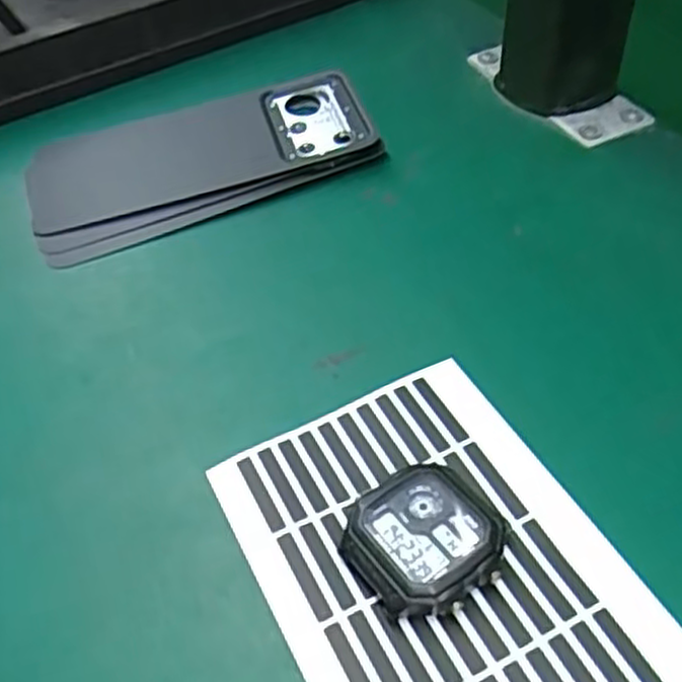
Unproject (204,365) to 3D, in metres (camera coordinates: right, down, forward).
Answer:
(-0.051, 0.009, 0.291)

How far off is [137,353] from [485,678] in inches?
6.65

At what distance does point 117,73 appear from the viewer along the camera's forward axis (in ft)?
1.409

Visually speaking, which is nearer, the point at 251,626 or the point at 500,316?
the point at 251,626

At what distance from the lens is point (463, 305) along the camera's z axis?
0.295 meters

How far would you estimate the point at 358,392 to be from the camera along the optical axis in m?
0.274

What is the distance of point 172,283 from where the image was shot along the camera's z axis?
1.059 feet

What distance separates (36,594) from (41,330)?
11.0 cm

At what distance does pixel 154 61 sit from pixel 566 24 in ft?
0.728

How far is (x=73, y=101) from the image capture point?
42.3 centimetres

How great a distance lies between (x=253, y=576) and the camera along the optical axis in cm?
22.9

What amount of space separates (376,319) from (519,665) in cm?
13.3

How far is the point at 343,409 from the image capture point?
269 millimetres

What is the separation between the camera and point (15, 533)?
0.246 metres

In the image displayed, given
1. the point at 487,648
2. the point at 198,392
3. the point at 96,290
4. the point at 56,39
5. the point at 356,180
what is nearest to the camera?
the point at 487,648

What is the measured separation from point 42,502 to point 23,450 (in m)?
0.024

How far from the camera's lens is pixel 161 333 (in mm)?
303

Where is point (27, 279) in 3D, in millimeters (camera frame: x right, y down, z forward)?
(-131, -26, 328)

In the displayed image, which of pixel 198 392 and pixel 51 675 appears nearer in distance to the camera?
pixel 51 675

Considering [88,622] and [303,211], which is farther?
[303,211]

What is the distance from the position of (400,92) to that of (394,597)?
275 millimetres

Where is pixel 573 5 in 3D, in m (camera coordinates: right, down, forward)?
(0.101, -0.146, 0.342)

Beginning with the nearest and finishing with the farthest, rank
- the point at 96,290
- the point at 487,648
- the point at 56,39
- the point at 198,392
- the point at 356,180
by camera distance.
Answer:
the point at 487,648
the point at 198,392
the point at 96,290
the point at 356,180
the point at 56,39
